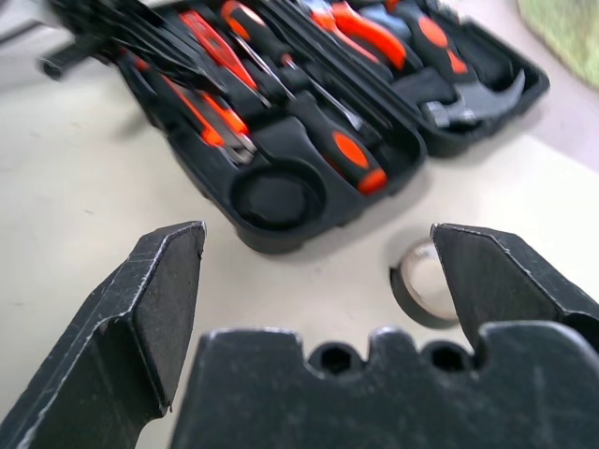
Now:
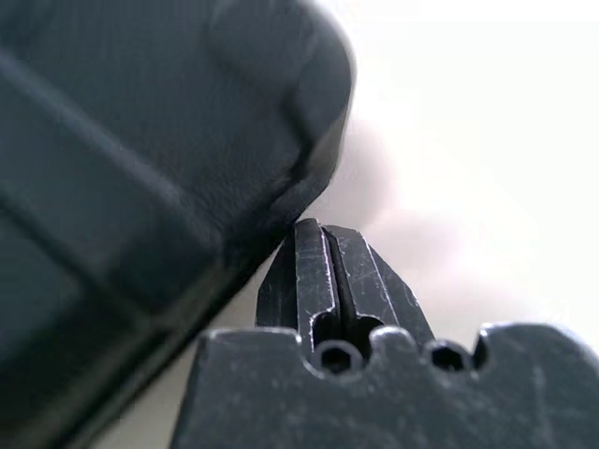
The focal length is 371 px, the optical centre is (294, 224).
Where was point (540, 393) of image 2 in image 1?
on the gripper
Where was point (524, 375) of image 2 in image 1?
on the gripper
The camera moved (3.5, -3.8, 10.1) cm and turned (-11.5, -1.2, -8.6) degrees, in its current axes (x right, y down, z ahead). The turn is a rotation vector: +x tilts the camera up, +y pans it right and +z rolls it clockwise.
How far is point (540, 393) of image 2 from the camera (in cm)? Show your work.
Match in image 1: it moves with the camera, so can't triangulate
Estimated depth ≈ 4.6 cm
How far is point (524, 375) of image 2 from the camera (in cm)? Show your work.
Match in image 1: it moves with the camera, so can't triangulate
Estimated depth ≈ 4.8 cm
